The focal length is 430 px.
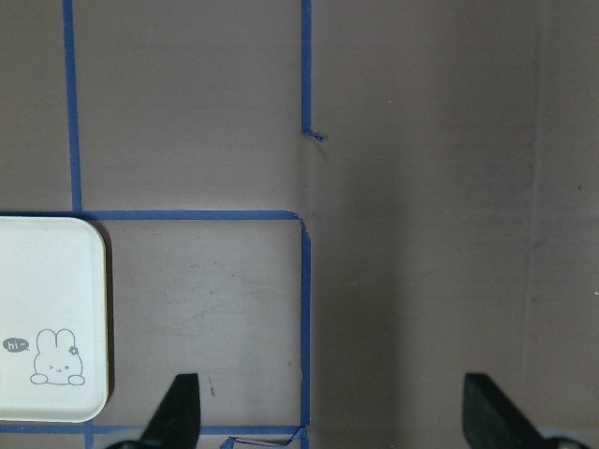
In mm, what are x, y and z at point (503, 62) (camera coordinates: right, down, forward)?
(206, -168, 443)

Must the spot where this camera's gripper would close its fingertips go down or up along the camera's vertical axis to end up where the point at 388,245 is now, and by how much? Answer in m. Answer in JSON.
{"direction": "up", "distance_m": 0.037}

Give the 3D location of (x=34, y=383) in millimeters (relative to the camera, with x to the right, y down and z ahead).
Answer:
(-294, 172, 475)

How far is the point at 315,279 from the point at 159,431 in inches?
14.09

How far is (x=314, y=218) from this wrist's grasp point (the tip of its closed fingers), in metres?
0.306

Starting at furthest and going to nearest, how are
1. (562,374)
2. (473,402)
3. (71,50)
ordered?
(562,374) > (71,50) > (473,402)

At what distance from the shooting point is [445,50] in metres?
0.442

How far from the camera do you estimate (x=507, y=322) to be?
1.546 ft

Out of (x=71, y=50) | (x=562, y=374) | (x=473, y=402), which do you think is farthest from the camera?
(x=562, y=374)

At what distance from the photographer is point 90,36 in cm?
43.9

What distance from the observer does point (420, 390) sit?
47.9 centimetres

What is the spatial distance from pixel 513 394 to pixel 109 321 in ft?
1.479

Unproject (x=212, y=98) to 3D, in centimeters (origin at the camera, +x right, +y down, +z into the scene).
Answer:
(-9.1, -13.1, 44.6)

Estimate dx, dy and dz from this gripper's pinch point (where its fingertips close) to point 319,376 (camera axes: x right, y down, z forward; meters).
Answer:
(0.007, 0.108, 0.317)

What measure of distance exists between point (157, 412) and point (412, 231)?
378 millimetres

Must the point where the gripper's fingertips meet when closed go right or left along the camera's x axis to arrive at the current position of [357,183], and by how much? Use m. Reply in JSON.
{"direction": "right", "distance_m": 0.045}

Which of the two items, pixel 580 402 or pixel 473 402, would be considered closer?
pixel 473 402

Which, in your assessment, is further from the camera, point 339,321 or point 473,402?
point 339,321

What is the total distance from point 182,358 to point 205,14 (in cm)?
36.2

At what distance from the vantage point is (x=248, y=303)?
468mm

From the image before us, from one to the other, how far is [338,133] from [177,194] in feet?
0.590

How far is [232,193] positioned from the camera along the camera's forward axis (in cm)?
45.6

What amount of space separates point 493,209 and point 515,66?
0.147 metres

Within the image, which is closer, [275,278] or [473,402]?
[473,402]

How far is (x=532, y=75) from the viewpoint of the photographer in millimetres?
444

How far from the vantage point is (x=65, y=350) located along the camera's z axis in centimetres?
47.1

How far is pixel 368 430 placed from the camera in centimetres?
48.4
